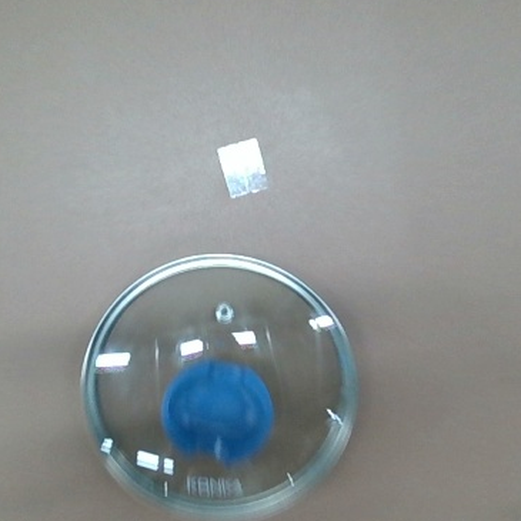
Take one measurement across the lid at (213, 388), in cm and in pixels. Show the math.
Actual span ≈ 17.5 cm
Endpoints: (83, 388), (356, 388)
Span in the image = 356 − 83 = 273 px
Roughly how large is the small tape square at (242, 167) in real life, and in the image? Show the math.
Actual span ≈ 3.0 cm
Endpoints: (236, 144), (250, 193)
Span in the image = √((250 − 236)² + (193 − 144)²) = 51 px
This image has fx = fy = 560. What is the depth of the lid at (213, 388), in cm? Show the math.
Depth = focal length × actual span ÷ span in the image = 560 × 17.5 ÷ 273 = 35.9 cm
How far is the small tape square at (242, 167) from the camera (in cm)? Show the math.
Depth = focal length × actual span ÷ span in the image = 560 × 3.0 ÷ 51 = 32.9 cm
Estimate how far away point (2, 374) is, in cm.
35.3
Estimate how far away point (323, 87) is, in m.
0.33
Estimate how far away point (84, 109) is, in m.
0.33
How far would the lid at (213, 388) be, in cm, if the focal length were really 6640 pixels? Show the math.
Depth = focal length × actual span ÷ span in the image = 6640 × 17.5 ÷ 273 = 425.6 cm
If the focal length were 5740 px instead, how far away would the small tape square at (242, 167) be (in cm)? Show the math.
Depth = focal length × actual span ÷ span in the image = 5740 × 3.0 ÷ 51 = 337.6 cm
